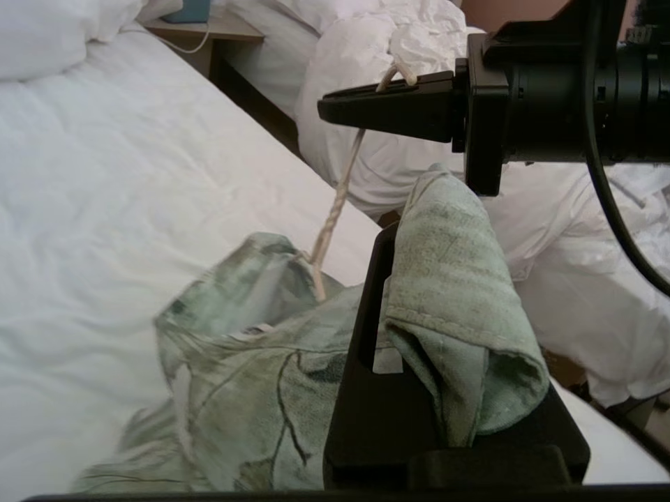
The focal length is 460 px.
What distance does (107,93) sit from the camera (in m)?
0.802

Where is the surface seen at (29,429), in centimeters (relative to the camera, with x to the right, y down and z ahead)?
(-24.2, 14.2, 38.0)

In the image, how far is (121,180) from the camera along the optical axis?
64.2 centimetres

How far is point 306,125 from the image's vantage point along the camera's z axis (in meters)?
1.302

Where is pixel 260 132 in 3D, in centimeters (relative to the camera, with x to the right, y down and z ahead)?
(-13.9, -22.6, 87.8)

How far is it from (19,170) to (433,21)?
4.587ft

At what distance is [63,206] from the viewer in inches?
22.74

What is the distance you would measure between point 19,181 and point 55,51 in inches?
12.21

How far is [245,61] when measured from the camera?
164.1 cm

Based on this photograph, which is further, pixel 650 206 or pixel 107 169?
pixel 650 206

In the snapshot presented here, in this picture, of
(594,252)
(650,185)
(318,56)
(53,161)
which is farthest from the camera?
(318,56)

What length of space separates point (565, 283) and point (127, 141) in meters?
0.903

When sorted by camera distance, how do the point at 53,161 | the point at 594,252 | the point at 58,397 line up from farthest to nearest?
the point at 594,252 → the point at 53,161 → the point at 58,397

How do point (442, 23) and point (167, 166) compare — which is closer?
point (167, 166)

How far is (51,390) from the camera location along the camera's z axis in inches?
16.06

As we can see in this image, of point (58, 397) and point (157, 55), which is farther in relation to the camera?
point (157, 55)

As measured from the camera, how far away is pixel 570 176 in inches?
37.79

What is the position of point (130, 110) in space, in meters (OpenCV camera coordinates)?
(-0.337, -0.233, 0.785)

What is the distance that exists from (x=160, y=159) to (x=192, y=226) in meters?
0.160

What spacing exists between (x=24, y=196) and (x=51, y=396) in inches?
11.08

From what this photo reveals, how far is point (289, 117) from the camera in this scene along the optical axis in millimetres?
1575

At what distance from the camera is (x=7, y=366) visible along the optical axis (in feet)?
1.359

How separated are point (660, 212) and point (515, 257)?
1.429ft
